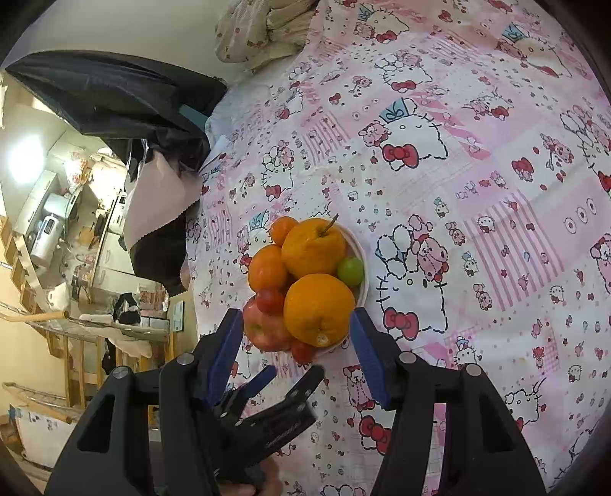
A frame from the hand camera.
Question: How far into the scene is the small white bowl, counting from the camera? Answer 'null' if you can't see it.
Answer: Depth: 281 millimeters.

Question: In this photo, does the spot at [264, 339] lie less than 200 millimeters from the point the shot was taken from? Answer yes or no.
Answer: No.

